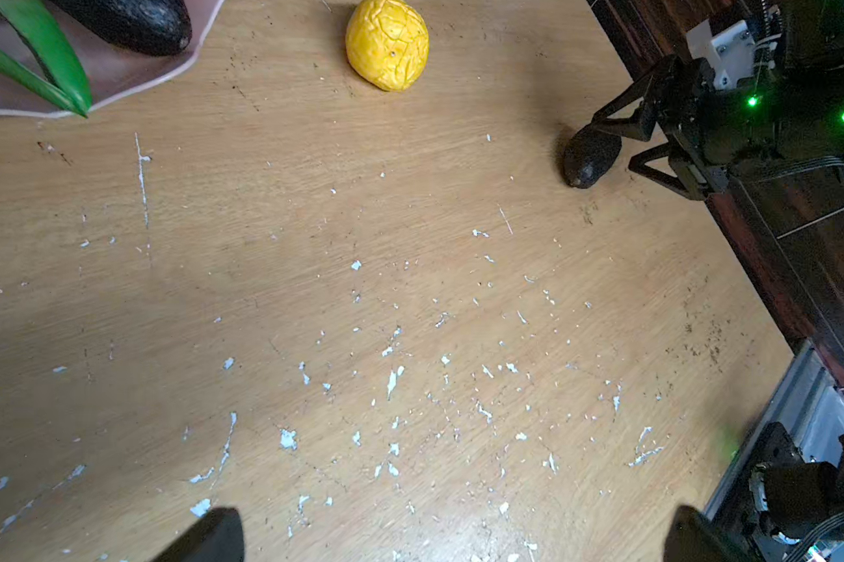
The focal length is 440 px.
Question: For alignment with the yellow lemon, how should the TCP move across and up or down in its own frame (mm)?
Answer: left: 40 and up: 96

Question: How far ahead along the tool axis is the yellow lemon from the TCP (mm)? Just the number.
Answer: 324

